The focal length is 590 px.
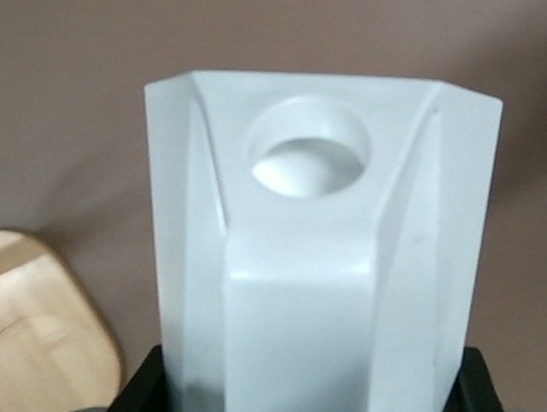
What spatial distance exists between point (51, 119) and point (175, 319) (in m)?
0.517

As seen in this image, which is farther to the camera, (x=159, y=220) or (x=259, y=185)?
(x=159, y=220)

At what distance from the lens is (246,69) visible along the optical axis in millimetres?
582

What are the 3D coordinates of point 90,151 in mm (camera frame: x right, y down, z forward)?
(-175, -53, 595)

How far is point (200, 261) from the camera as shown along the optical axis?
0.114 m

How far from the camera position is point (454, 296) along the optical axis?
12.5 cm

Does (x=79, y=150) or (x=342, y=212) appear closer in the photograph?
(x=342, y=212)

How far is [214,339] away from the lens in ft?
0.371

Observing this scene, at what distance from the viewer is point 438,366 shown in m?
0.123

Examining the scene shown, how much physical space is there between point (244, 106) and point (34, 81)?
535mm

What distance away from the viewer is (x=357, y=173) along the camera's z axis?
0.110 m

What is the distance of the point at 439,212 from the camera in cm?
11.4

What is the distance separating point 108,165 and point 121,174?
0.047ft

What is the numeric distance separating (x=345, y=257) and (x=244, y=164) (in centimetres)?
2.6

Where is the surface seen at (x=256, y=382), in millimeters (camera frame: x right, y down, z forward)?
(-3, 30, 103)

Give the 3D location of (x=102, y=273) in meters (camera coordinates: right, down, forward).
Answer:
(-0.164, 0.065, 0.607)

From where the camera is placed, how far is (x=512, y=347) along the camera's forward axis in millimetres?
600

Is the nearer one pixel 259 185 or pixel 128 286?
pixel 259 185

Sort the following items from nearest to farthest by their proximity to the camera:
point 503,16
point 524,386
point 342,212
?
point 342,212, point 503,16, point 524,386

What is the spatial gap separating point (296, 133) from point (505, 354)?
0.567 meters

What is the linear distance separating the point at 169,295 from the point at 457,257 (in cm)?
6.1

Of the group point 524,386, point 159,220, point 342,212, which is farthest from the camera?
point 524,386

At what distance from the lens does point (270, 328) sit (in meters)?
0.099
